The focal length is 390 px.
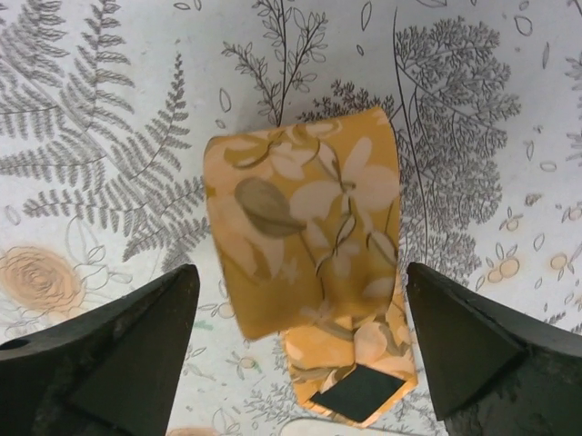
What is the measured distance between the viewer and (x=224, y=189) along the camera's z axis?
0.118 metres

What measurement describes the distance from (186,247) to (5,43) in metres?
0.101

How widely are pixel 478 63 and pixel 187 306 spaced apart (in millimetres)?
138

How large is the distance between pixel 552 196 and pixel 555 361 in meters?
0.137

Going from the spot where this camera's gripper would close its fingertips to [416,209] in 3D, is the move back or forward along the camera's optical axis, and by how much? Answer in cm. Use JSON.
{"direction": "forward", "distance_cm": 2.4}

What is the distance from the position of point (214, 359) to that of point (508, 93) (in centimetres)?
19.2

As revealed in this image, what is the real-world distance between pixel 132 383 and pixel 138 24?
117 millimetres

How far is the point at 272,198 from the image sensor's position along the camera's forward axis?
11.6 centimetres

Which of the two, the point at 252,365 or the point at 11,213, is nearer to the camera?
the point at 11,213

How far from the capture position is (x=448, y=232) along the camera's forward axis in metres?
0.179

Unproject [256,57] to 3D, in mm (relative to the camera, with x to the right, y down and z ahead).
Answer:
(-12, -58, 144)

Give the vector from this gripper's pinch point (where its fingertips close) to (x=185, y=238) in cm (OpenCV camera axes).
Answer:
(-5.2, -1.1, 3.2)

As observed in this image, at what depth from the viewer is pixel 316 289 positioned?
0.402 feet

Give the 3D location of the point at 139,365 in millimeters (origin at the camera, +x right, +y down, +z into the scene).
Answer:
(-38, 37, 98)

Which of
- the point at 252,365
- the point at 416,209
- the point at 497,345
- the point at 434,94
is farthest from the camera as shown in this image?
the point at 252,365

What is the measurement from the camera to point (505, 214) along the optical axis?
0.174 meters

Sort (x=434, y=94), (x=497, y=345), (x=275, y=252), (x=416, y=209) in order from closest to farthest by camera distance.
(x=497, y=345)
(x=275, y=252)
(x=434, y=94)
(x=416, y=209)

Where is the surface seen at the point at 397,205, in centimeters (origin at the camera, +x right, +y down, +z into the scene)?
(3.1, -0.4, 11.4)

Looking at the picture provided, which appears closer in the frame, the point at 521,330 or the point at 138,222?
the point at 521,330

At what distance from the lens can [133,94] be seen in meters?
0.150

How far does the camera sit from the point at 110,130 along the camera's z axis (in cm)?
15.7

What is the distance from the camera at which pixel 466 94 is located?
0.490 ft

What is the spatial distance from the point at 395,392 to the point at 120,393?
18.1cm

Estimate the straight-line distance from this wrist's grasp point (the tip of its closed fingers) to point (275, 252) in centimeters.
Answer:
3.4

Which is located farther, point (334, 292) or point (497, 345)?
point (334, 292)

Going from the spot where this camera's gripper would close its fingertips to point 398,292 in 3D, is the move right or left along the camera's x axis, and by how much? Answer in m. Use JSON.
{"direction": "right", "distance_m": 0.049}

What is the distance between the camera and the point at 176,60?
0.145 meters
